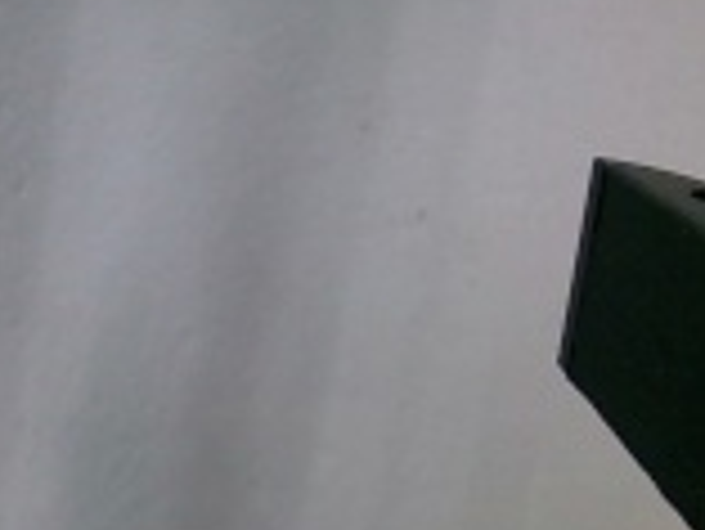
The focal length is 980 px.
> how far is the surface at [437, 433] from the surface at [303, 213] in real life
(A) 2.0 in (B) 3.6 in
A
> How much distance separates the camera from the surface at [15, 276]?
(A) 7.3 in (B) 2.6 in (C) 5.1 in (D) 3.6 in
A
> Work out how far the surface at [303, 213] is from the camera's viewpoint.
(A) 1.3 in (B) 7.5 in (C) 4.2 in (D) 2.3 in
B
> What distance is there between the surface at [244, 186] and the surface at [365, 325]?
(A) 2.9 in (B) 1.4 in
B
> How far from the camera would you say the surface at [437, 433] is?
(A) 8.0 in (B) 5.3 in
A
